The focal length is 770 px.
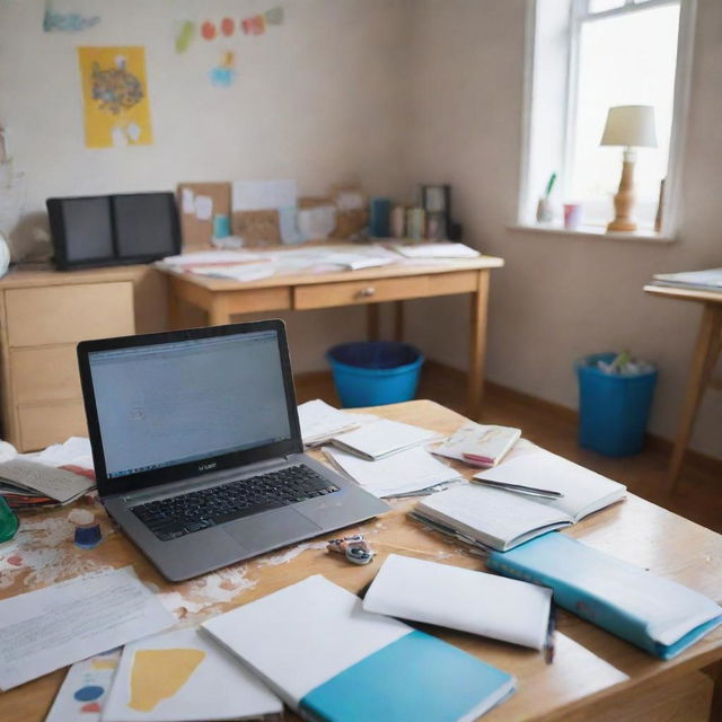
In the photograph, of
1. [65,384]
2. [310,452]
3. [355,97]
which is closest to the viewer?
[310,452]

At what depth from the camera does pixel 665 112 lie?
282 cm

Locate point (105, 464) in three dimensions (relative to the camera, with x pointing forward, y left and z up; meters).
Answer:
(1.11, 0.37, -0.15)

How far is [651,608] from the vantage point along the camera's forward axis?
844mm

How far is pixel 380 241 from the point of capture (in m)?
3.66

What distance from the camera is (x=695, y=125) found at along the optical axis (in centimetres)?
257

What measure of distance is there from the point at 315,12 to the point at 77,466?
285 centimetres

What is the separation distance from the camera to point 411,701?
28.0 inches

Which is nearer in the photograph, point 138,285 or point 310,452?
point 310,452

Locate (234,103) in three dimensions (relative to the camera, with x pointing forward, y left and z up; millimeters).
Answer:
(3422, 563, 1144)

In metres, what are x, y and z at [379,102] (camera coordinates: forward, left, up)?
(3.77, -0.09, 1.26)

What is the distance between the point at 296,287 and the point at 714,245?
143 cm

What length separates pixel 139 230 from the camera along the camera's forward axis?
312 cm

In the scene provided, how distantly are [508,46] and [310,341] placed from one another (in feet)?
5.31

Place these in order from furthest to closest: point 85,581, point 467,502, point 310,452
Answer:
1. point 310,452
2. point 467,502
3. point 85,581

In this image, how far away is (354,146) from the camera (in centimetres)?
376

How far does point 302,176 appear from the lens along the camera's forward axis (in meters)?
3.65

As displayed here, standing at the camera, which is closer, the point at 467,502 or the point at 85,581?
the point at 85,581

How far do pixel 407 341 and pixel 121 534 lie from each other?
3.13 meters

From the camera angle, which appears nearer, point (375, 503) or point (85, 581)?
point (85, 581)

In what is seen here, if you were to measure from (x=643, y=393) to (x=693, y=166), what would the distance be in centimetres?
80

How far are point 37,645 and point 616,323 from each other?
2.57 meters

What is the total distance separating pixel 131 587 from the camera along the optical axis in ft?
3.02
